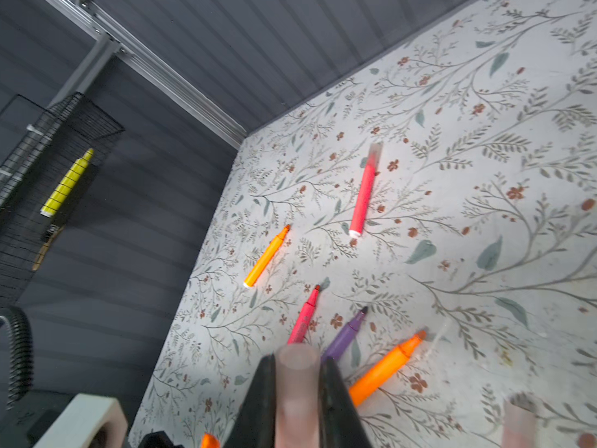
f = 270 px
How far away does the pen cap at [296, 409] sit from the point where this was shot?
Somewhere near 87mm.
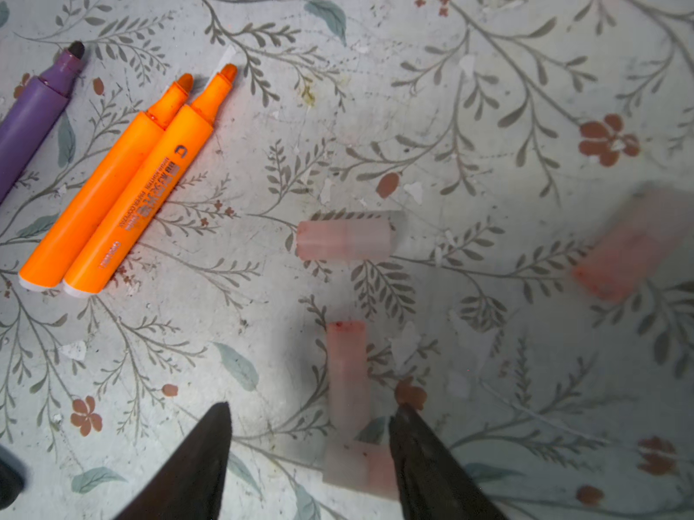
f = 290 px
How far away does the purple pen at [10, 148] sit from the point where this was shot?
Somewhere near 127mm.
